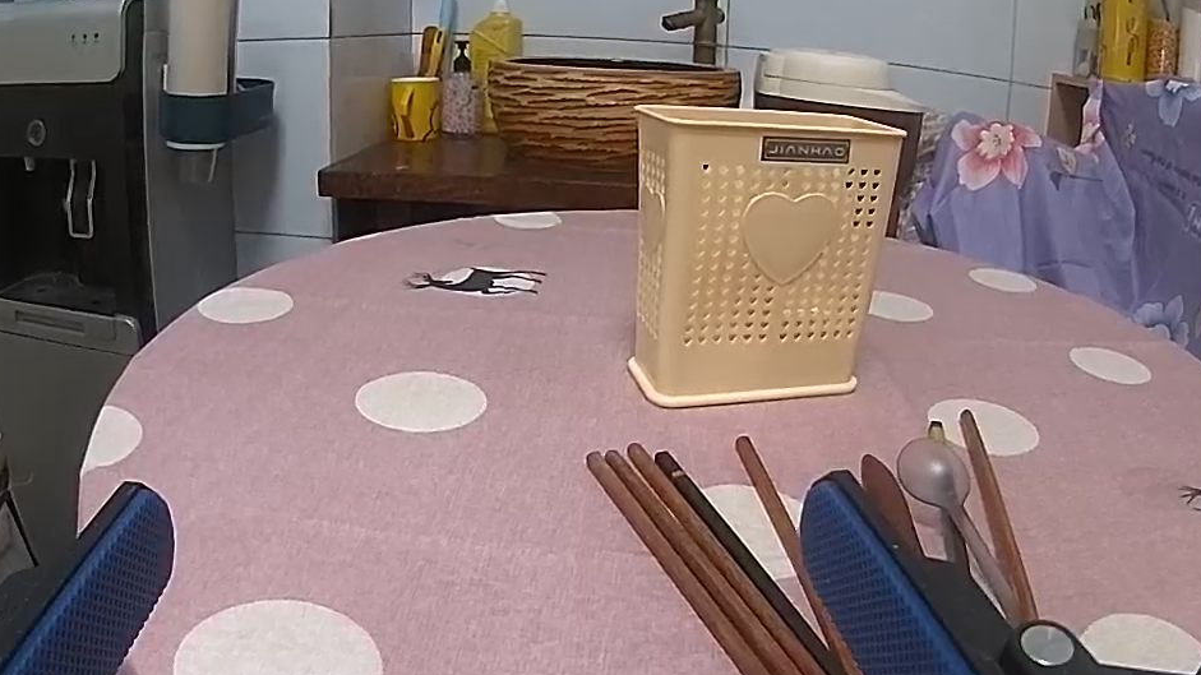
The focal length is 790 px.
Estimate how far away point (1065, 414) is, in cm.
37.8
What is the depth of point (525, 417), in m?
0.403
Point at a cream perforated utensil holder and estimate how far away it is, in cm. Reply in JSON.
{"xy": [763, 213], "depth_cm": 38.2}
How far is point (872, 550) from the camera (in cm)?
8.5
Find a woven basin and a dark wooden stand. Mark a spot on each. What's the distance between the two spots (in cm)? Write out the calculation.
Woven basin: at (564, 109), depth ≈ 102.7 cm
Dark wooden stand: at (395, 184), depth ≈ 105.1 cm
Gap across the image ≈ 24.8 cm
Depth gap = 105.1 − 102.7 = 2.4 cm
Distance = √(gap across the image² + depth gap²) = √(24.8² + 2.4²) = 24.9 cm
